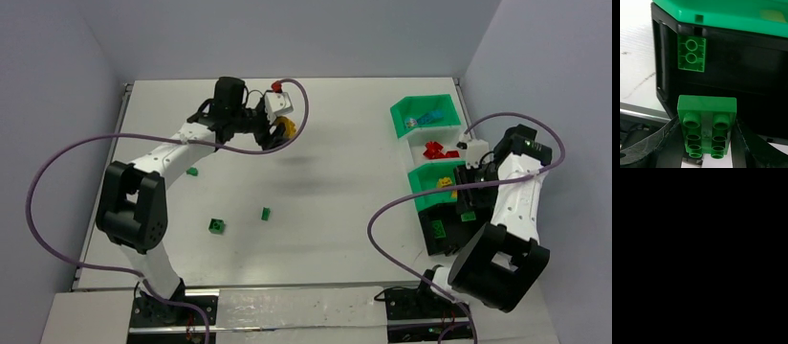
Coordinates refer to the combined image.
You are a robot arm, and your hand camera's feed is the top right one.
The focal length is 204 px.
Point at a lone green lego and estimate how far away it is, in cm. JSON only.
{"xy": [691, 53], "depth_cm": 23.4}
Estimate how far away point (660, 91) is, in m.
0.256
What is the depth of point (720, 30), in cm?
15.9
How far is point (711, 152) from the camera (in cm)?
15.1
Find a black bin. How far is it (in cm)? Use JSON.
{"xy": [768, 83], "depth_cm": 27.0}
